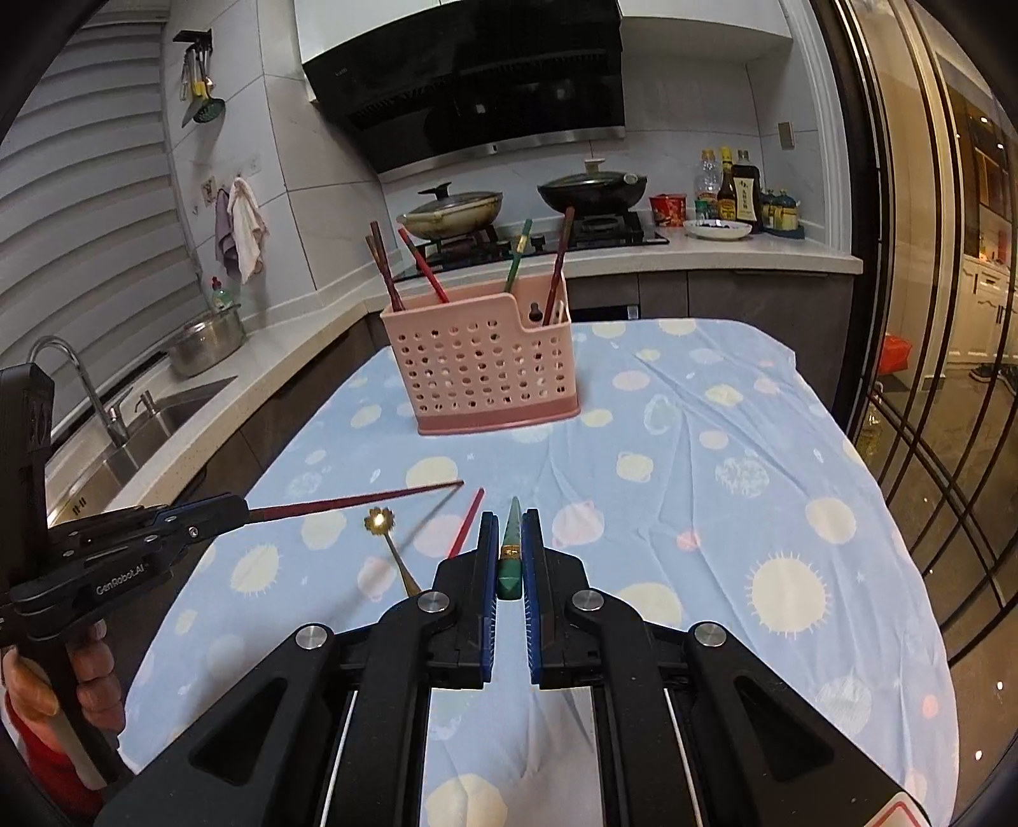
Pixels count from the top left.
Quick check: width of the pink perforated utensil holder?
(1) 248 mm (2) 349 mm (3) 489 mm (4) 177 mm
(4)
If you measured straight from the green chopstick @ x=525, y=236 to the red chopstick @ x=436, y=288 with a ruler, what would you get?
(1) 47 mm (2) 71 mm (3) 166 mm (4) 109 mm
(4)
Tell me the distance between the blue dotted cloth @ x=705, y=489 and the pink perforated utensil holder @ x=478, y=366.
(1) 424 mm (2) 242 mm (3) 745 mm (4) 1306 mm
(2)
